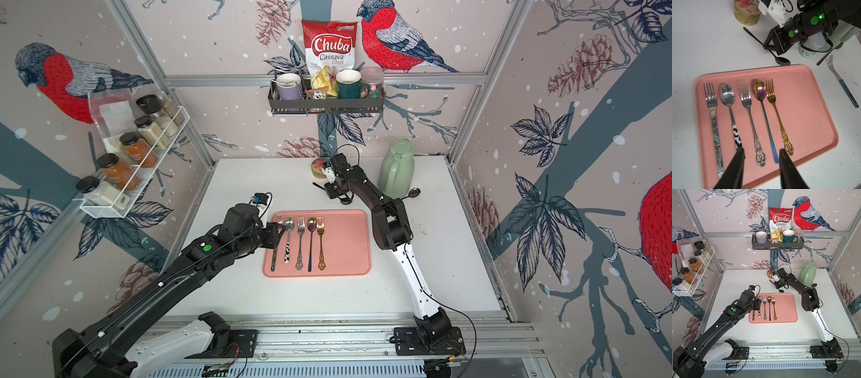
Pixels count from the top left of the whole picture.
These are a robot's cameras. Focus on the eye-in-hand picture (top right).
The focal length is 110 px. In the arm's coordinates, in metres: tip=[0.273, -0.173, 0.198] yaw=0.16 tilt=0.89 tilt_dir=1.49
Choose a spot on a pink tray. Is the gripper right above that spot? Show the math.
Pink tray: pixel (801, 106)
Spot straight below the gripper: (742, 143)
Error right in the picture ≈ 0.184 m
Error up in the picture ≈ 0.099 m
Picture right, in the arm's axes = (cos(yaw), sin(yaw)) = (cos(0.16), sin(0.16)) = (0.987, 0.159)
Picture up, in the arm's axes = (-sin(yaw), cos(yaw)) = (-0.159, 0.987)
Move = error right * picture right + error up * picture up = 0.184 * (0.987, 0.159) + 0.099 * (-0.159, 0.987) = (0.166, 0.127) m
Target = tip + move = (0.273, -0.173) + (0.166, 0.127) = (0.439, -0.046) m
Length of the move = sqrt(0.166^2 + 0.127^2) = 0.209 m
Lined up (within 0.02 m)? 0.209 >= 0.02, so no
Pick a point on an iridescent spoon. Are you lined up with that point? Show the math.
Iridescent spoon: pixel (759, 89)
Spot straight below the gripper: (742, 143)
Error right in the picture ≈ 0.039 m
Error up in the picture ≈ 0.129 m
Picture right, in the arm's axes = (cos(yaw), sin(yaw)) = (cos(0.16), sin(0.16)) = (0.987, 0.159)
Picture up, in the arm's axes = (-sin(yaw), cos(yaw)) = (-0.159, 0.987)
Move = error right * picture right + error up * picture up = 0.039 * (0.987, 0.159) + 0.129 * (-0.159, 0.987) = (0.018, 0.134) m
Target = tip + move = (0.273, -0.173) + (0.018, 0.134) = (0.291, -0.039) m
Length of the move = sqrt(0.018^2 + 0.134^2) = 0.135 m
Lined up (within 0.02 m)? 0.135 >= 0.02, so no
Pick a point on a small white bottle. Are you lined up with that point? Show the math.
Small white bottle: pixel (810, 46)
Spot straight below the gripper: (742, 143)
Error right in the picture ≈ 0.214 m
Error up in the picture ≈ 0.291 m
Picture right, in the arm's axes = (cos(yaw), sin(yaw)) = (cos(0.16), sin(0.16)) = (0.987, 0.159)
Picture up, in the arm's axes = (-sin(yaw), cos(yaw)) = (-0.159, 0.987)
Move = error right * picture right + error up * picture up = 0.214 * (0.987, 0.159) + 0.291 * (-0.159, 0.987) = (0.165, 0.321) m
Target = tip + move = (0.273, -0.173) + (0.165, 0.321) = (0.438, 0.148) m
Length of the move = sqrt(0.165^2 + 0.321^2) = 0.361 m
Lined up (within 0.02 m)? 0.361 >= 0.02, so no
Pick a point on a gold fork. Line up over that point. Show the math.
Gold fork: pixel (773, 101)
Spot straight below the gripper: (742, 143)
Error right in the picture ≈ 0.085 m
Error up in the picture ≈ 0.104 m
Picture right, in the arm's axes = (cos(yaw), sin(yaw)) = (cos(0.16), sin(0.16)) = (0.987, 0.159)
Picture up, in the arm's axes = (-sin(yaw), cos(yaw)) = (-0.159, 0.987)
Move = error right * picture right + error up * picture up = 0.085 * (0.987, 0.159) + 0.104 * (-0.159, 0.987) = (0.067, 0.116) m
Target = tip + move = (0.273, -0.173) + (0.067, 0.116) = (0.340, -0.057) m
Length of the move = sqrt(0.067^2 + 0.116^2) = 0.134 m
Lined up before the move (within 0.02 m)? 0.134 >= 0.02, so no
